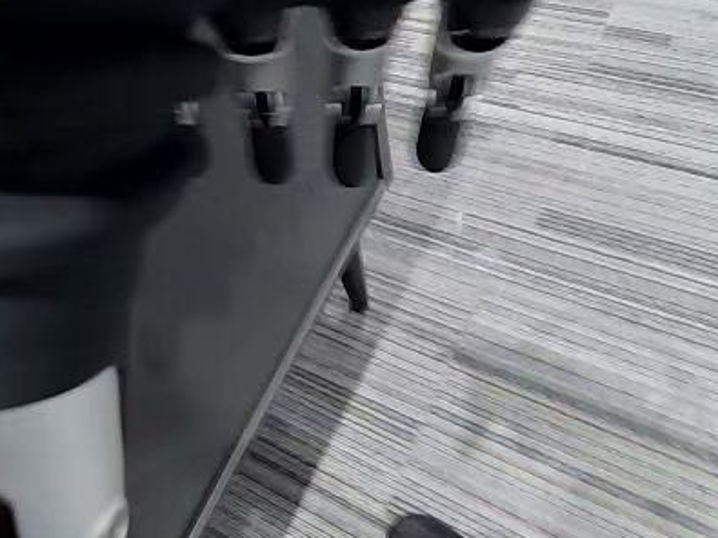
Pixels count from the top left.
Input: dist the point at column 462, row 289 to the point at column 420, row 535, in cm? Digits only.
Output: 28.9
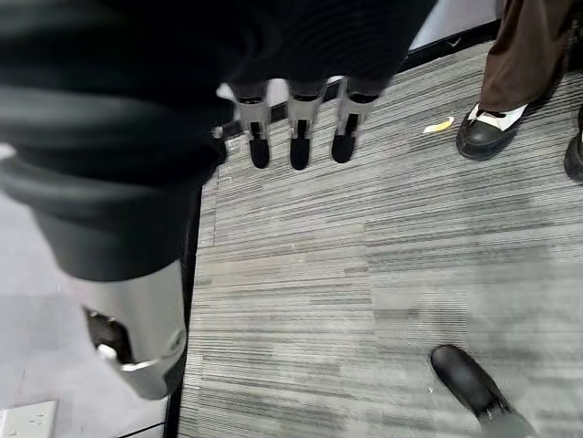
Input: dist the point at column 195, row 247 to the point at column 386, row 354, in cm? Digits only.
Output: 62.9
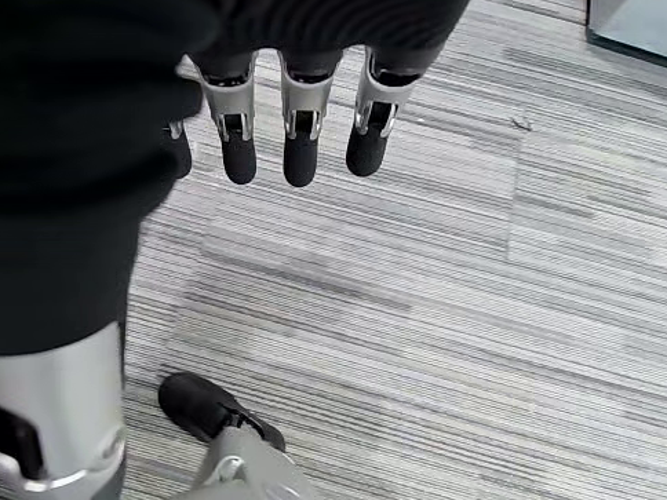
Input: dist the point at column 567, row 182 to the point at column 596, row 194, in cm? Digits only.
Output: 4.7
